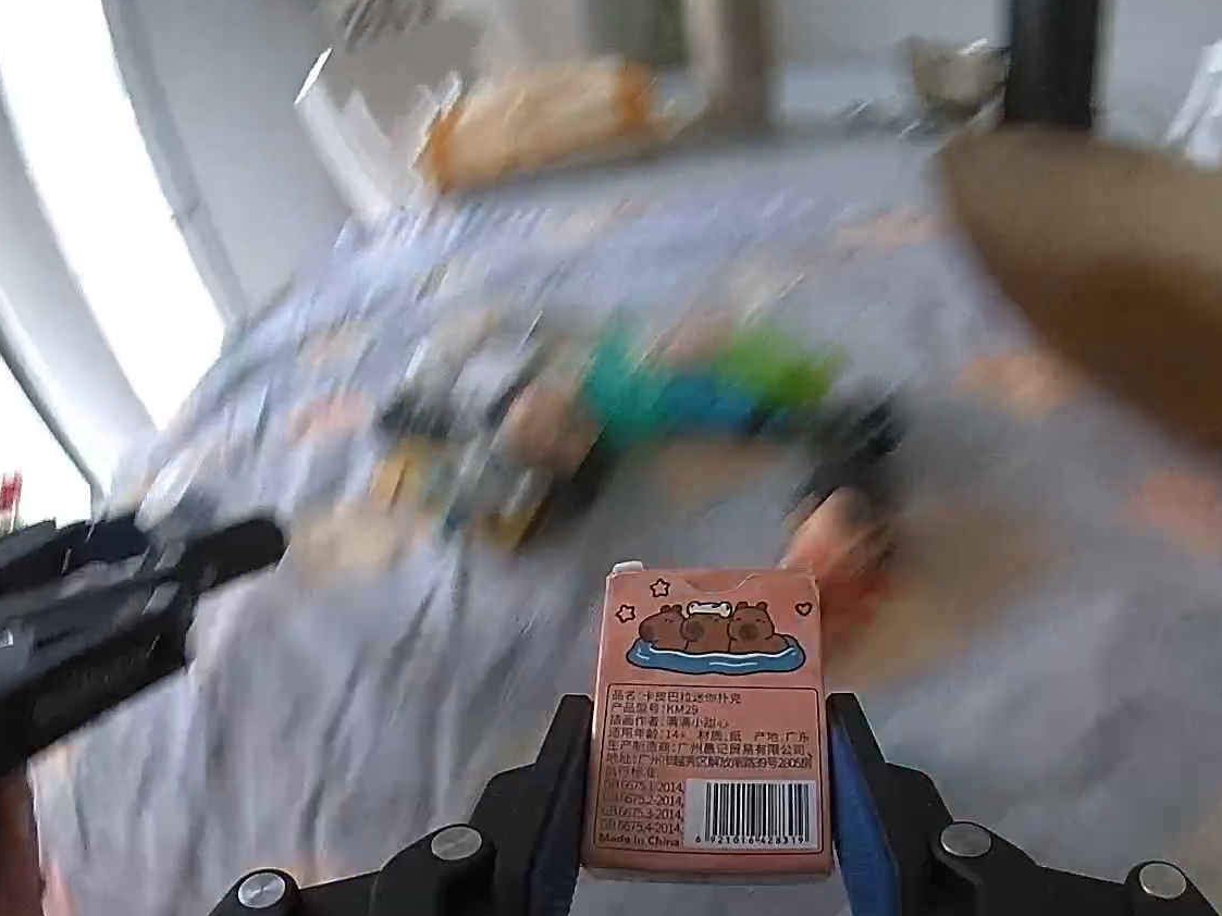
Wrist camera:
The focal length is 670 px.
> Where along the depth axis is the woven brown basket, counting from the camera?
I'd estimate 27.3 cm.
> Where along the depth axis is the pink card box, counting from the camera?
I'd estimate 10.5 cm.
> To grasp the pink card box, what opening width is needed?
It measures about 3.8 cm.
